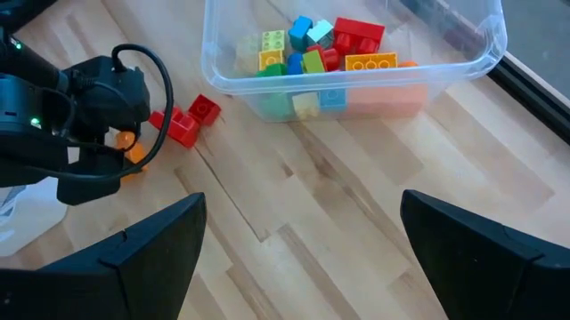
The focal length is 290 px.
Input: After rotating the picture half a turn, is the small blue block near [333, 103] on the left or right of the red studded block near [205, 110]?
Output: Left.
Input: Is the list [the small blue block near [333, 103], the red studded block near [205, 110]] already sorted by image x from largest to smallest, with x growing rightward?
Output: Yes.
